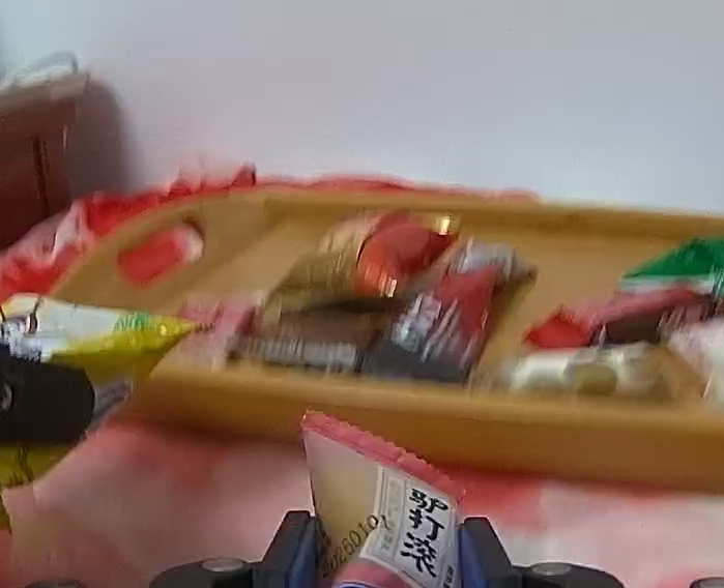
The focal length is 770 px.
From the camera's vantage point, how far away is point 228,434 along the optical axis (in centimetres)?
26.1

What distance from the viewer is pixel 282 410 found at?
248 millimetres

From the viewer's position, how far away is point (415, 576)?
0.12m

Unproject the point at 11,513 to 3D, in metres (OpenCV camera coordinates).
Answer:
(-0.117, 0.071, 0.230)

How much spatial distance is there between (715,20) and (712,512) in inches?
19.62

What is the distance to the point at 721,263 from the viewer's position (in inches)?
12.73

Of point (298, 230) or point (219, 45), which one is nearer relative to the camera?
point (298, 230)

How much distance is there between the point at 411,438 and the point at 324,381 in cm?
3.3

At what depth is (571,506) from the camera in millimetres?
215

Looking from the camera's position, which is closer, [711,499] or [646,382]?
[711,499]

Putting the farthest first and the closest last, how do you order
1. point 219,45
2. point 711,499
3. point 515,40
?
1. point 219,45
2. point 515,40
3. point 711,499

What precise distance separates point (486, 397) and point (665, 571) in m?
0.07

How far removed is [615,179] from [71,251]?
1.447 ft

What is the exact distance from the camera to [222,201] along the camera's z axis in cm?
45.7

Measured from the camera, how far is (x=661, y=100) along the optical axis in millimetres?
600

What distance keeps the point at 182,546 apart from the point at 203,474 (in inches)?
1.36

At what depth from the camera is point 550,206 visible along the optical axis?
44.0 centimetres

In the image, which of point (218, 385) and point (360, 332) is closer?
point (218, 385)

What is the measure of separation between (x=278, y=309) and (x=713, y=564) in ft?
0.64

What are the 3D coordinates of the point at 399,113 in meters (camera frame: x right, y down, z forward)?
(0.032, -0.159, 0.666)

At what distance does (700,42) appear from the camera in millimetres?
572

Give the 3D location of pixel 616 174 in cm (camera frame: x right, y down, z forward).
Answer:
(21.7, -10.5, 63.3)

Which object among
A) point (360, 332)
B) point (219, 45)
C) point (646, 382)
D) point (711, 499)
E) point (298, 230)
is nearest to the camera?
point (711, 499)
